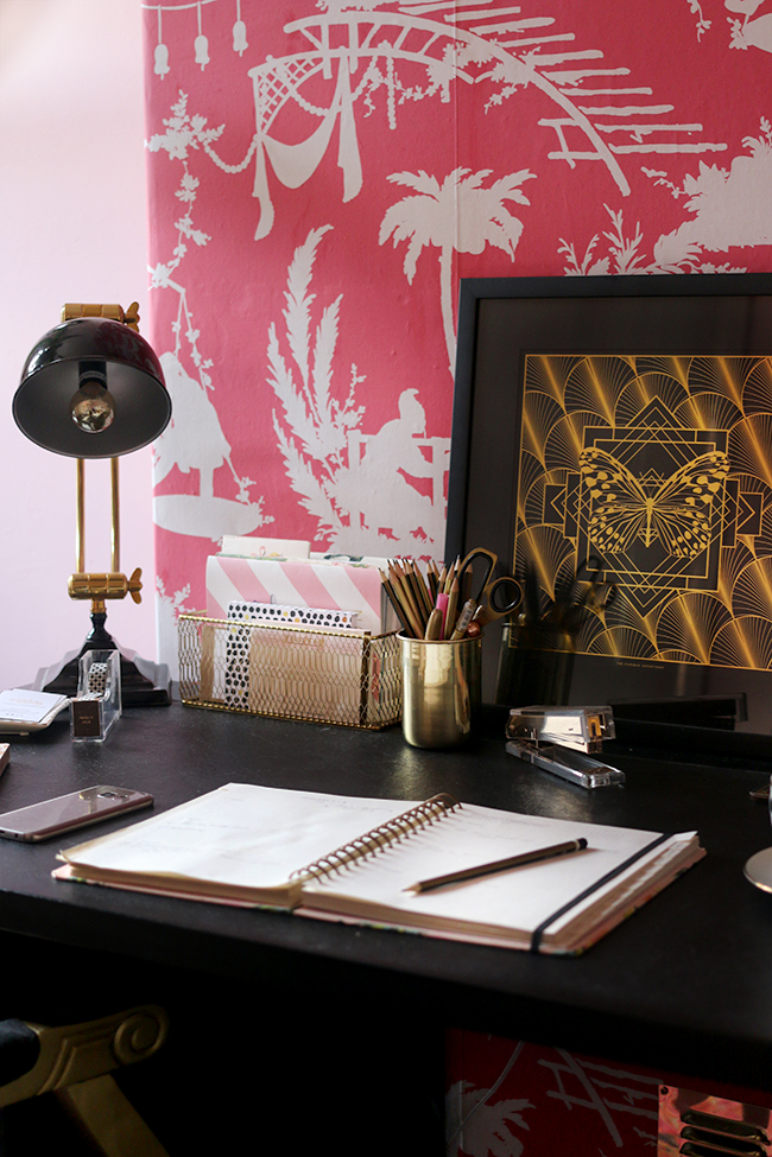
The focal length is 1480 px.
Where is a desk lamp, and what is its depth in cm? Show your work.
Pixel: (95, 420)
Edges: (84, 306), (124, 701)
Apparent size = √((124 - 84)² + (701 - 306)²) = 397 px
Actual size ≈ 36.5 cm
Distance from the camera = focal length · actual size / apparent size = 1480 · 36.5 / 397 = 136.1 cm
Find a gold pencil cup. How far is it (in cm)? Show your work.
Pixel: (440, 690)
Edges: (434, 747), (444, 642)
Apparent size = √((444 - 434)² + (747 - 642)²) = 105 px
Actual size ≈ 8.7 cm
Distance from the camera = focal length · actual size / apparent size = 1480 · 8.7 / 105 = 122.6 cm
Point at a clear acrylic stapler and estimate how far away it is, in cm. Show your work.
Pixel: (564, 742)
Edges: (507, 722), (624, 773)
Apparent size = √((624 - 507)² + (773 - 722)²) = 128 px
Actual size ≈ 10.2 cm
Distance from the camera = focal length · actual size / apparent size = 1480 · 10.2 / 128 = 117.9 cm
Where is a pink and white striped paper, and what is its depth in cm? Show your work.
Pixel: (297, 586)
Edges: (207, 577), (380, 596)
Apparent size = √((380 - 207)² + (596 - 577)²) = 174 px
Actual size ≈ 15.8 cm
Distance from the camera = focal length · actual size / apparent size = 1480 · 15.8 / 174 = 134.4 cm
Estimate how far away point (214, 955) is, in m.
0.92
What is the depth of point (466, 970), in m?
0.88
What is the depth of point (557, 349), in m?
1.30
